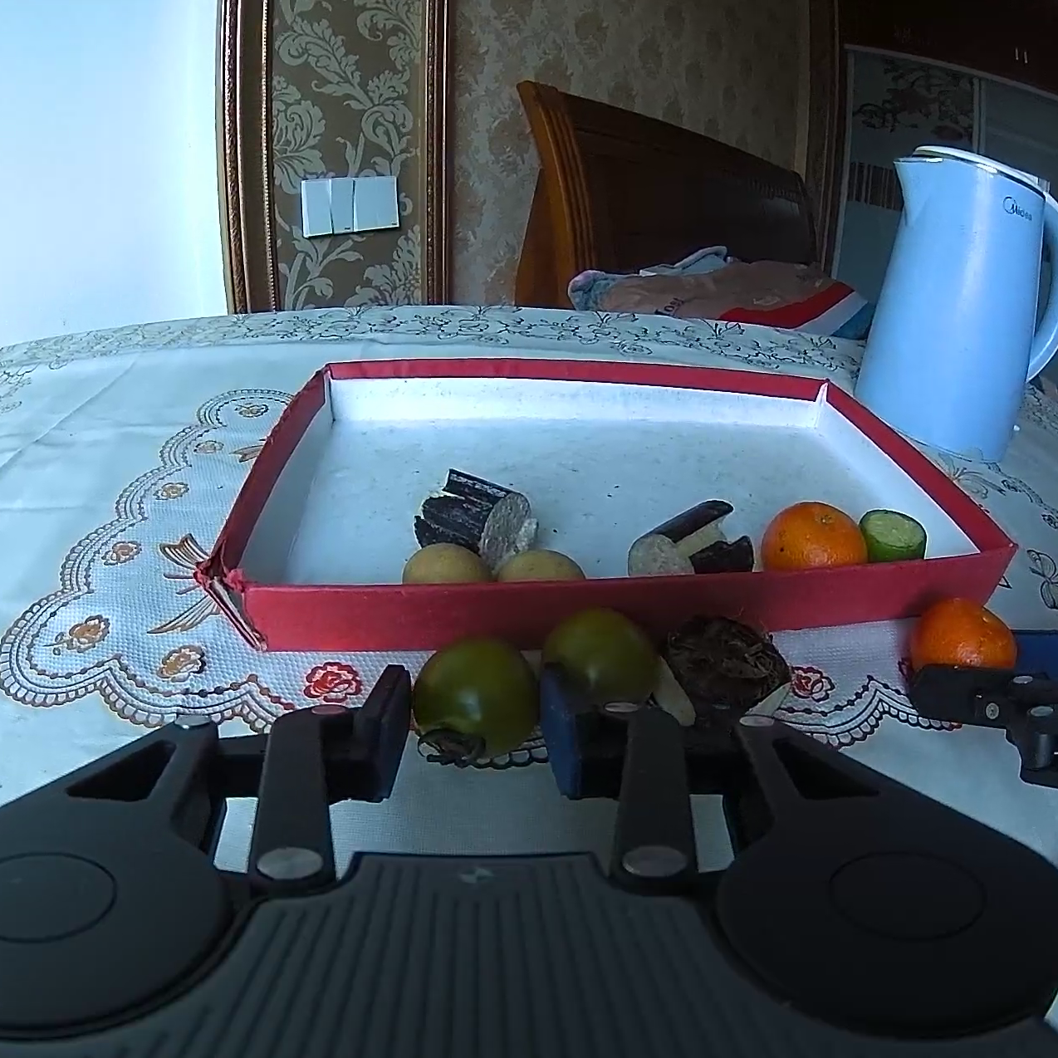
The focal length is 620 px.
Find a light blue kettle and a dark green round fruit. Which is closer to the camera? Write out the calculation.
Light blue kettle: pixel (953, 351), depth ~ 34.1 cm
Dark green round fruit: pixel (473, 696), depth ~ 14.4 cm
Comparison: 14.4 < 34.1
Closer to the camera: dark green round fruit
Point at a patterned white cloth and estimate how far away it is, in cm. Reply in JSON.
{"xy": [12, 614], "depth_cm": 19.9}
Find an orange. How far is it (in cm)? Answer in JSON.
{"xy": [810, 535], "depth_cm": 20.3}
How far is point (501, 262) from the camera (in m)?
1.183
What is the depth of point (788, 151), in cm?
200.6
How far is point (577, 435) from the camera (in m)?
0.331
